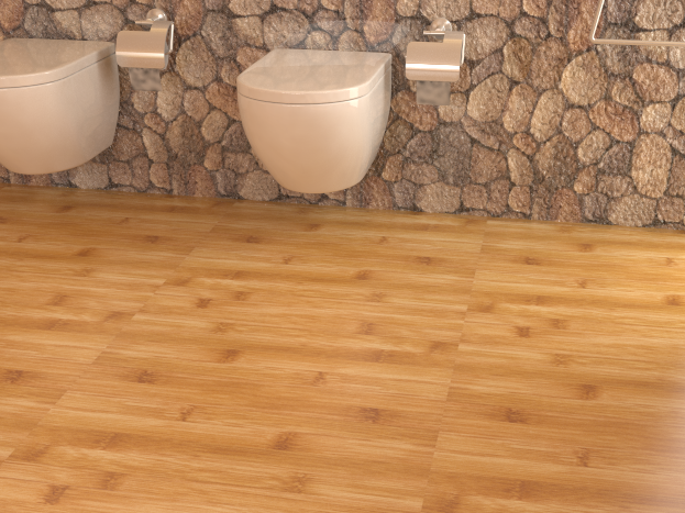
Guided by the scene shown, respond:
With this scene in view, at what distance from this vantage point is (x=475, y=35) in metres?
2.88

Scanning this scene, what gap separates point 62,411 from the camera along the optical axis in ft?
6.85

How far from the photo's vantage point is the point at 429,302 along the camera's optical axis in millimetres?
2559

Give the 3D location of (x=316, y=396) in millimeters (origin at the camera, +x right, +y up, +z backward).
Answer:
(-58, -308, -2137)

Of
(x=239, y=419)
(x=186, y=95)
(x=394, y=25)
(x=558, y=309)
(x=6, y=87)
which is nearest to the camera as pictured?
(x=239, y=419)

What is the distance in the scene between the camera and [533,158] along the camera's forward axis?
299 cm

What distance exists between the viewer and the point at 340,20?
9.68ft

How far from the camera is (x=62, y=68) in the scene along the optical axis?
9.21 feet

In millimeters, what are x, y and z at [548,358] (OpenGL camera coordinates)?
(485, -241, -2281)

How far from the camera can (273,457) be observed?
192 centimetres

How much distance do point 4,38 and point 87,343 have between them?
1321 millimetres

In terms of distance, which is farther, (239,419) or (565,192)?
(565,192)

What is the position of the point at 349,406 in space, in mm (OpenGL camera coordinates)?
(14, -326, -2094)

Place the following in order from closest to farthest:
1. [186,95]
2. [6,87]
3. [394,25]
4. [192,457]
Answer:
1. [192,457]
2. [6,87]
3. [394,25]
4. [186,95]

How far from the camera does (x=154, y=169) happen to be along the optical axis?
10.8 feet

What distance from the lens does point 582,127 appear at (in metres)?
2.92

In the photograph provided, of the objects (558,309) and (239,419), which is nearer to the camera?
(239,419)

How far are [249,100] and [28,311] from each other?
2.61 feet

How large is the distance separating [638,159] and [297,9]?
1.11 meters

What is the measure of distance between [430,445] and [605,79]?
1393mm

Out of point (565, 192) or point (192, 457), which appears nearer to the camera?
point (192, 457)

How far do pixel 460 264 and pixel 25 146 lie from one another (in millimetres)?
1299

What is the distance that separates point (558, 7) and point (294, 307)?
114cm
